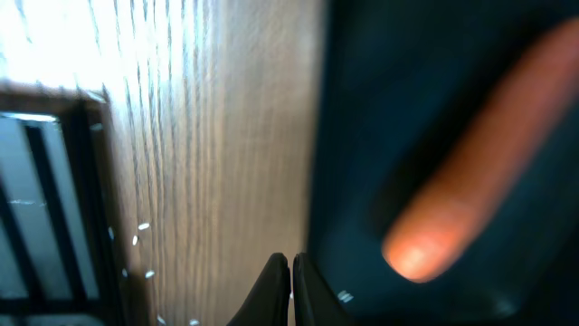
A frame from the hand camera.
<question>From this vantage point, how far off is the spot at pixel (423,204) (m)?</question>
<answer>0.134 meters</answer>
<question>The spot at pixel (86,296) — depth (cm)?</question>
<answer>14.8 centimeters</answer>
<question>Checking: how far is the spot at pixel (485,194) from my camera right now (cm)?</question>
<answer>12.5 centimeters</answer>
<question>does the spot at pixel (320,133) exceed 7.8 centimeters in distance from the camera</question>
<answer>Yes</answer>
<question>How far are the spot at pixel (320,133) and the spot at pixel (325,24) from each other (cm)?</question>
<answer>4.8 centimeters</answer>
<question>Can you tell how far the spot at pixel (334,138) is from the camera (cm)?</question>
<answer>14.0 centimeters</answer>
